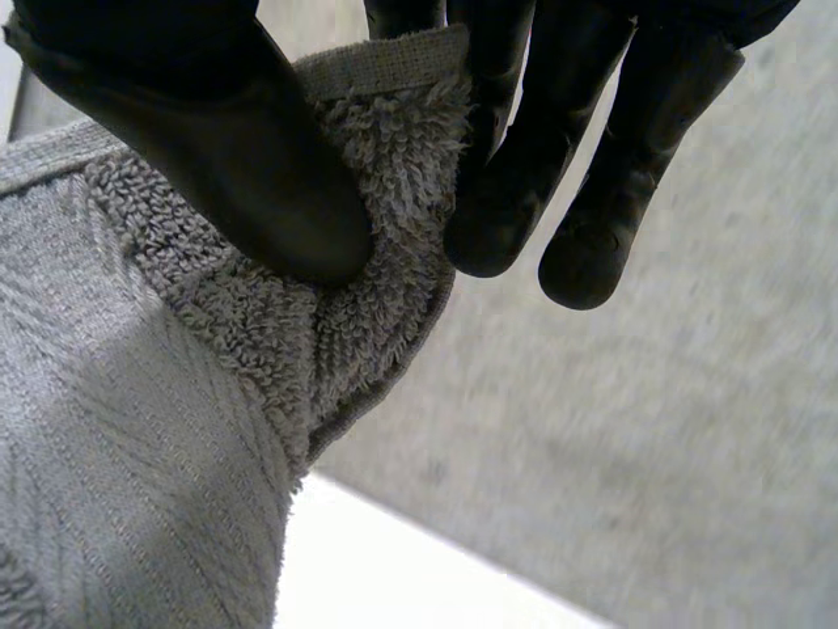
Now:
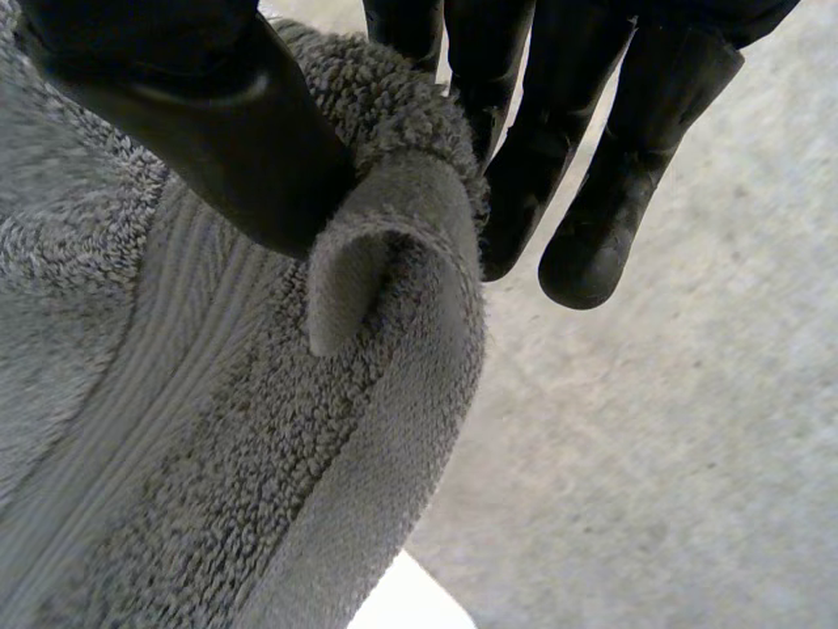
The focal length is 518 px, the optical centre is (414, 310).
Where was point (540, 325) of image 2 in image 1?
[704, 298]
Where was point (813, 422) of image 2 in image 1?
out of view
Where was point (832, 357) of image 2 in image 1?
out of view
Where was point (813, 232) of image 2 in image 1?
out of view
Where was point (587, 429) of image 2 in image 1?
[833, 405]
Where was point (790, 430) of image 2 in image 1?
out of view
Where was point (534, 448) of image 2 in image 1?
[769, 456]
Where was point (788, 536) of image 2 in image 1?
out of view
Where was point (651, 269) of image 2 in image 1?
[824, 167]
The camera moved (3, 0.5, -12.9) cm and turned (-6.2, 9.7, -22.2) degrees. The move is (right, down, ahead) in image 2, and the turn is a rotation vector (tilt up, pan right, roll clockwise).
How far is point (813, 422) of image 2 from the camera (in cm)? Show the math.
In image 1: out of view, so can't triangulate
Estimated depth ≈ 63.9 cm
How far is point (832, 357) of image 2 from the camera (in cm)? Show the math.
In image 1: out of view, so can't triangulate
Estimated depth ≈ 62.9 cm
